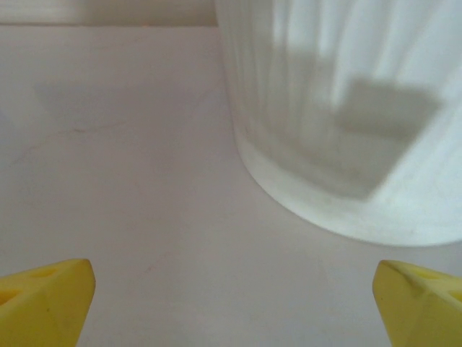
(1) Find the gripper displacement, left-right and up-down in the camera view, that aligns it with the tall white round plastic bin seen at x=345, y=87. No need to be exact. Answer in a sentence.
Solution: Move 0.04 metres right and 0.05 metres up.
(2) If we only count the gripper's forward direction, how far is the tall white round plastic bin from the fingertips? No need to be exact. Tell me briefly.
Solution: Roughly 0.04 metres ahead of the tips.
